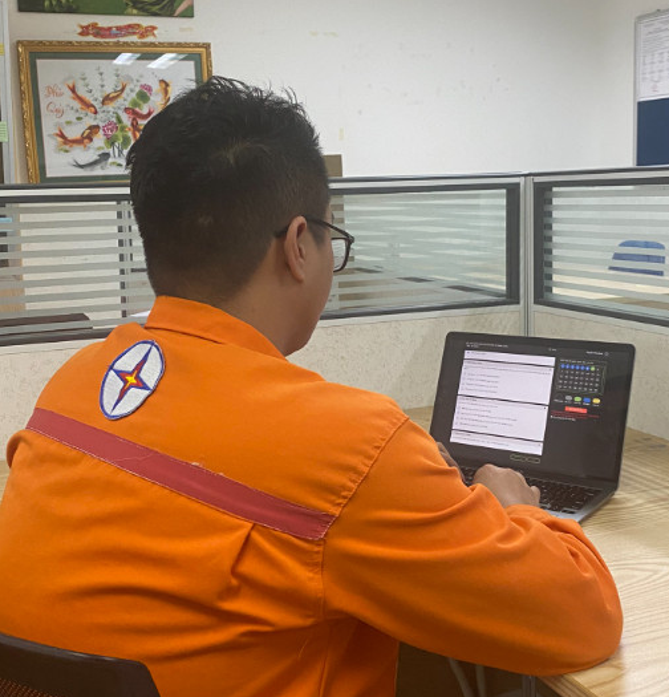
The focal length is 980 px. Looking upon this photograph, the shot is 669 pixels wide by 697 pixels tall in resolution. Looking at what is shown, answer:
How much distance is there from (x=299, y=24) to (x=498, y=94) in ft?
4.03

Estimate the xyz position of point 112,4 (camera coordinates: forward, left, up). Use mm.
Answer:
(4834, 1078, 1664)

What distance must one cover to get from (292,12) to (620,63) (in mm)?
1972

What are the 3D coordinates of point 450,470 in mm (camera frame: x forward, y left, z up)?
(890, -106, -111)

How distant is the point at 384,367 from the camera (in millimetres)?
2076

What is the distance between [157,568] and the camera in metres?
0.82

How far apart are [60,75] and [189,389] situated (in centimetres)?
427

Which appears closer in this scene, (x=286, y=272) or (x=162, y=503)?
(x=162, y=503)

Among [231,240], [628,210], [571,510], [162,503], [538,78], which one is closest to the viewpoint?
[162,503]

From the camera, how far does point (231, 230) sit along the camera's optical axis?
0.99 metres

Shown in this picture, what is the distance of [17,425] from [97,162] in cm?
328

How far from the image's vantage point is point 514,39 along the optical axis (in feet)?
18.5

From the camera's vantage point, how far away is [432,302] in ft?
7.00

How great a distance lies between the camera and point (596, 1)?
5.89 metres

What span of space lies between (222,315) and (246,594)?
0.28 meters

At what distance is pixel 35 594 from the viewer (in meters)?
0.85

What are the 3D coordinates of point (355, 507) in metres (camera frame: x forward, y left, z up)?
(0.82, -0.02, -0.13)

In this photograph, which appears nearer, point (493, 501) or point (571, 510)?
point (493, 501)

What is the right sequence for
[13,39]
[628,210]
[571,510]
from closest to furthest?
[571,510] < [628,210] < [13,39]

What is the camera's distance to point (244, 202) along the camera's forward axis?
1.00m

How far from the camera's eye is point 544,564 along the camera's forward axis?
0.91 metres

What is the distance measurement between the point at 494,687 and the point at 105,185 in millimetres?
1299

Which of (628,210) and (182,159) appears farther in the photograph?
(628,210)
